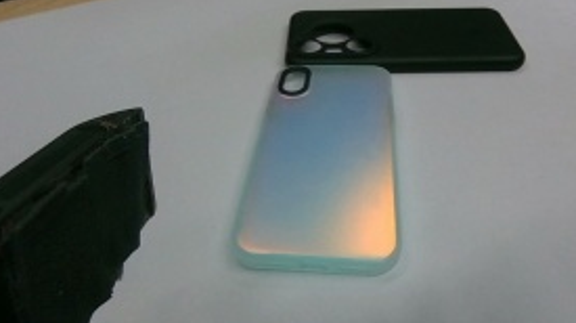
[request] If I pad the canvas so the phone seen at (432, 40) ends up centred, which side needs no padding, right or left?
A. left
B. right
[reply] A
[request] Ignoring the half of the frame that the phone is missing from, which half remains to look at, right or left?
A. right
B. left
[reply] A
